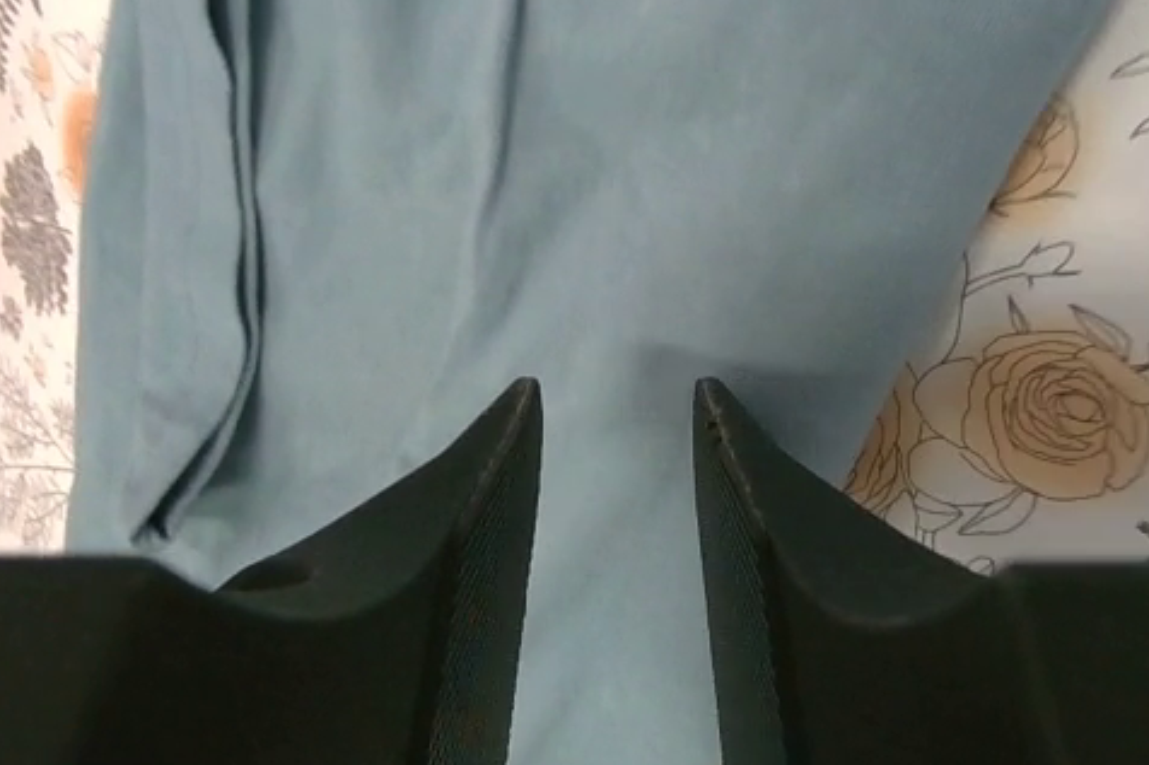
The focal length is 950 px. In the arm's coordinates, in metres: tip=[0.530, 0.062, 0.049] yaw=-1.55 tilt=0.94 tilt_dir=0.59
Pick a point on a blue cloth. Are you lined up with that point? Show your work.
Blue cloth: pixel (599, 42)
Going straight down, the gripper lands at: (705, 368)
Gap right in the picture: about -0.024 m
Gap up in the picture: about 0.060 m
Picture right, in the arm's axes = (cos(yaw), sin(yaw)) = (cos(-1.55), sin(-1.55)) = (0.021, -1.000)
Picture up, in the arm's axes = (-sin(yaw), cos(yaw)) = (1.000, 0.021)
Move = gap right * picture right + gap up * picture up = -0.024 * (0.021, -1.000) + 0.060 * (1.000, 0.021) = (0.059, 0.025) m
Target = tip + move = (0.530, 0.062) + (0.059, 0.025) = (0.589, 0.087) m
Distance to move = sqrt(0.059^2 + 0.025^2) = 0.064 m
Lined up (within 0.02 m)? 0.064 >= 0.02, so no
